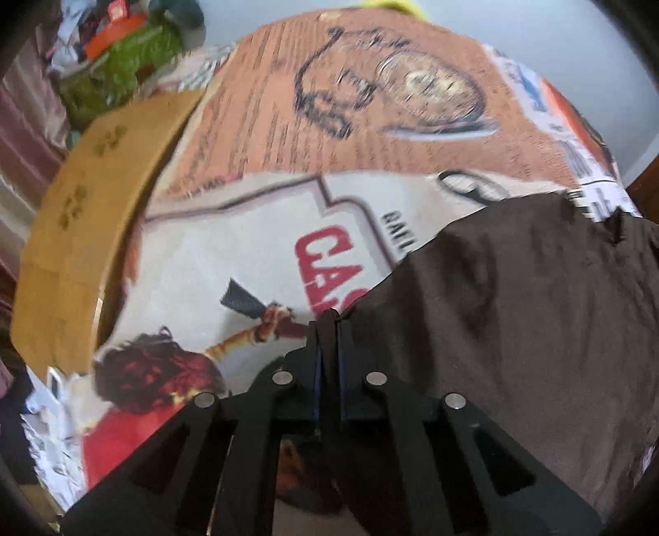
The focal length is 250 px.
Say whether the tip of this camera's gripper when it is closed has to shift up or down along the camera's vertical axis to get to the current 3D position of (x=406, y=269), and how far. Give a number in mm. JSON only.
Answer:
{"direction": "up", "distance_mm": 34}

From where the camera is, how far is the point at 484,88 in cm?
21.7

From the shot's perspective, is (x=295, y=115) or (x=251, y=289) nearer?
(x=251, y=289)

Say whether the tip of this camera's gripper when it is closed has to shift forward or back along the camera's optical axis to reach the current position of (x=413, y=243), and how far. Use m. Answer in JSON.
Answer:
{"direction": "forward", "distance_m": 0.024}

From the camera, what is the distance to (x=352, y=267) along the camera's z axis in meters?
0.153

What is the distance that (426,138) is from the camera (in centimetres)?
19.9

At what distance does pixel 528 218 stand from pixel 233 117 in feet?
0.879

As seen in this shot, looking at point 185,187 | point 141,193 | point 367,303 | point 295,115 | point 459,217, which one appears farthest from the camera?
point 141,193

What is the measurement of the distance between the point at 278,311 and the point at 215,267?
0.175 feet

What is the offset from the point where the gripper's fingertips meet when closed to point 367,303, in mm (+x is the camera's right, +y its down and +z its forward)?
(20, -15, 3)

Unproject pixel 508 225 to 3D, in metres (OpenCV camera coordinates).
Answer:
(0.109, -0.025, 0.125)

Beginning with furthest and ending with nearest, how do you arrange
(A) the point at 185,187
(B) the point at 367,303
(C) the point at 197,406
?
1. (A) the point at 185,187
2. (B) the point at 367,303
3. (C) the point at 197,406

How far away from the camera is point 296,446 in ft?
0.289

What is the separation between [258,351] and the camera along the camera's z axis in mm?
124

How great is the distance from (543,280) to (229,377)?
17.6 cm

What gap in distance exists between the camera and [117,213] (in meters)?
0.214

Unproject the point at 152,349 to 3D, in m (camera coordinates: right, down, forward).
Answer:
(-0.105, 0.048, 0.116)

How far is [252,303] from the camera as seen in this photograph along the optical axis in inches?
5.71

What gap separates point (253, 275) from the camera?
15.4cm

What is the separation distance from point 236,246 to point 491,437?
0.169 meters

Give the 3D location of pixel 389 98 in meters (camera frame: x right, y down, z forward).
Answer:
(0.061, -0.174, 0.215)

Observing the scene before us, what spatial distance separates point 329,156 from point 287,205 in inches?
2.35

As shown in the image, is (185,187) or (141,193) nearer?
(185,187)

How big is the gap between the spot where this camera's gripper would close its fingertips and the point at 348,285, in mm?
31

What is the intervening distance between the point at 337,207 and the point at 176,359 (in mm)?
143

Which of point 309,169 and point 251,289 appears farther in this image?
point 309,169

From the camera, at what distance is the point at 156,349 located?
0.116 metres
